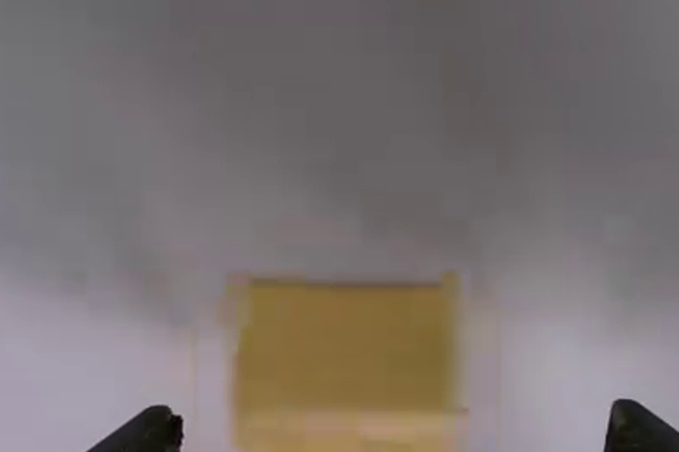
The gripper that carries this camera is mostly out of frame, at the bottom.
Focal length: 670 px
Prompt: How far is the yellow block seen at 343,353 from the end of the gripper fingers, in inches? Just the number.
Response: 0.6

